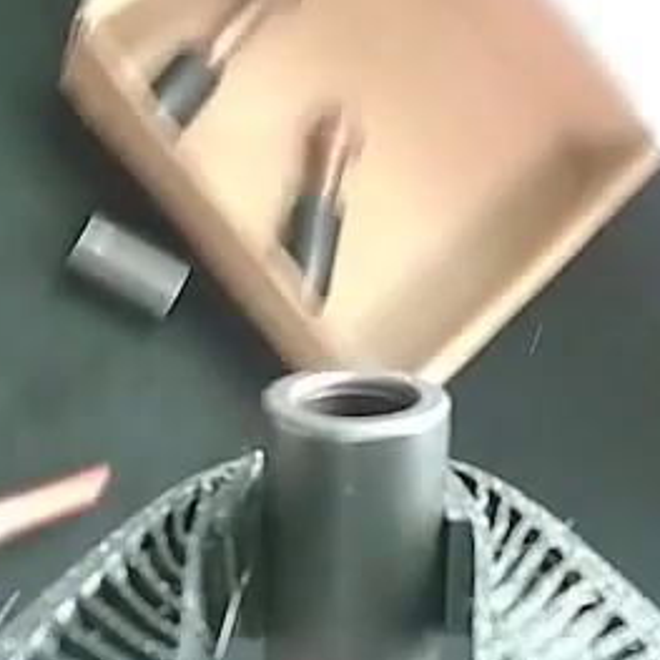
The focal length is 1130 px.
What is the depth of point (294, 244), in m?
0.389
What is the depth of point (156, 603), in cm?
10.7
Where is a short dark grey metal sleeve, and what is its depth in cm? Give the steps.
Location: (360, 442)
Edges: (262, 558), (442, 563)
Apparent size = sqrt((442 - 262)^2 + (563 - 558)^2) = 180 px
Real size ≈ 2.0 cm
Depth = focal length * real size / apparent size = 1130 * 2.0 / 180 = 12.6 cm
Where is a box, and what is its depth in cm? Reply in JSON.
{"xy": [505, 151], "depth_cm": 44.3}
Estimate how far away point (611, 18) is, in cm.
45.9
